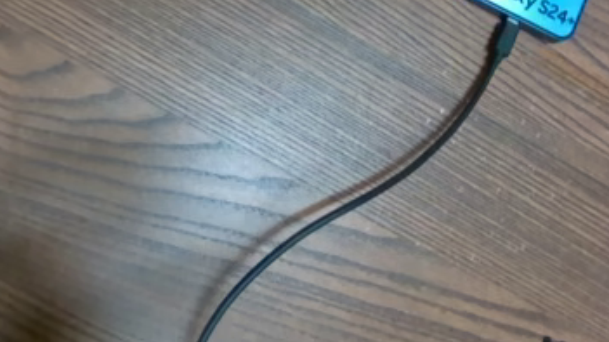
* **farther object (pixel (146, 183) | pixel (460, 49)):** Pixel (460, 49).
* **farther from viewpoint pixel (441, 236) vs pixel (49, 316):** Pixel (441, 236).
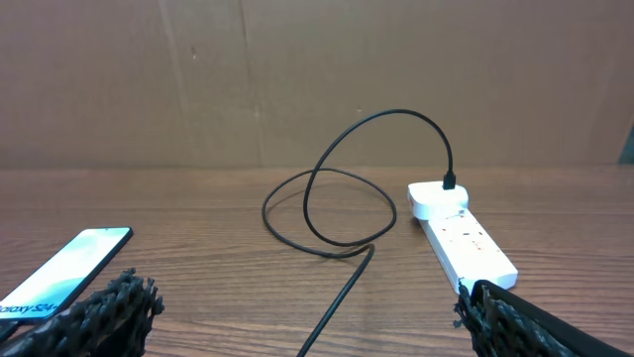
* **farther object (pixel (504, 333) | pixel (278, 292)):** Pixel (278, 292).
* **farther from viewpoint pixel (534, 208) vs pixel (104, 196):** Pixel (104, 196).
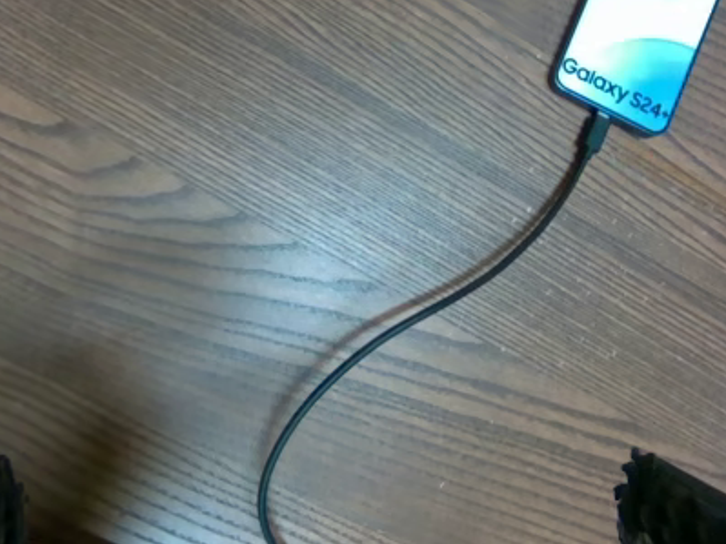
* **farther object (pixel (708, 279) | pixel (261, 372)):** Pixel (708, 279).
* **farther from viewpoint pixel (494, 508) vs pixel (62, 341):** Pixel (494, 508).
